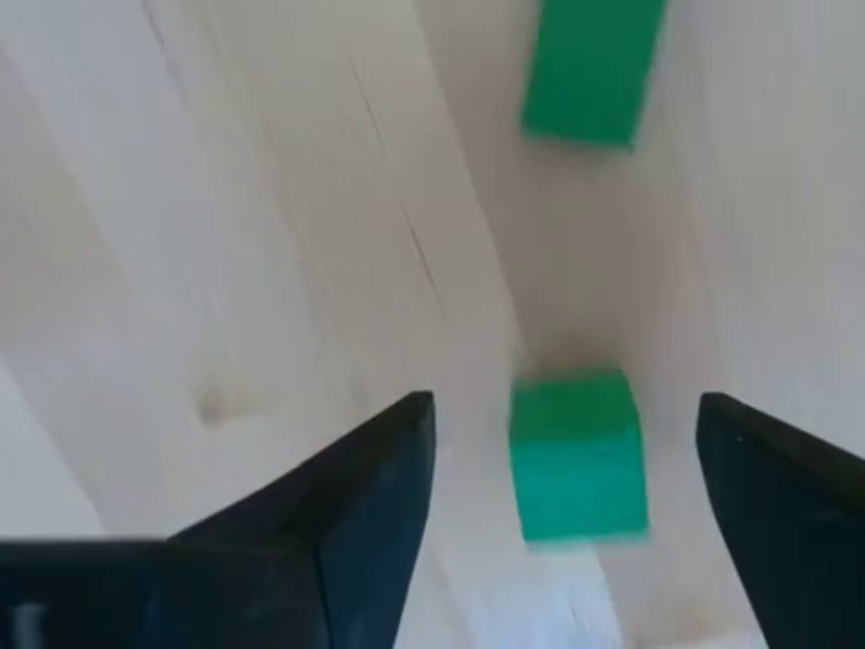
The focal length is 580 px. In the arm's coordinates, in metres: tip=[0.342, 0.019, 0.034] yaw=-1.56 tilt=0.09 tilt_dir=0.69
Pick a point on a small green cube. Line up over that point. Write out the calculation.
Small green cube: pixel (575, 455)
Spot straight below the gripper: (557, 339)
Error right in the picture ≈ 0.003 m
Error up in the picture ≈ -0.014 m
Picture right, in the arm's axes = (cos(yaw), sin(yaw)) = (cos(-1.56), sin(-1.56)) = (0.011, -1.000)
Picture up, in the arm's axes = (-sin(yaw), cos(yaw)) = (1.000, 0.011)
Move = error right · picture right + error up · picture up = 0.003 · (0.011, -1.000) + (-0.014) · (1.000, 0.011) = (-0.014, -0.003) m
Goal = tip + move = (0.342, 0.019) + (-0.014, -0.003) = (0.328, 0.016) m
Distance to move = √((-0.014)² + (-0.003)²) = 0.014 m
Already lined up (within 0.02 m)? 0.014 < 0.02, so yes
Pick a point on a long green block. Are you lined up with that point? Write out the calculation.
Long green block: pixel (591, 71)
Spot straight below the gripper: (557, 339)
Error right in the picture ≈ 0.006 m
Error up in the picture ≈ 0.065 m
Picture right, in the arm's axes = (cos(yaw), sin(yaw)) = (cos(-1.56), sin(-1.56)) = (0.011, -1.000)
Picture up, in the arm's axes = (-sin(yaw), cos(yaw)) = (1.000, 0.011)
Move = error right · picture right + error up · picture up = 0.006 · (0.011, -1.000) + 0.065 · (1.000, 0.011) = (0.065, -0.005) m
Goal = tip + move = (0.342, 0.019) + (0.065, -0.005) = (0.407, 0.014) m
Distance to move = √(0.065² + (-0.005)²) = 0.065 m
Lined up (within 0.02 m)? 0.065 ≥ 0.02, so no
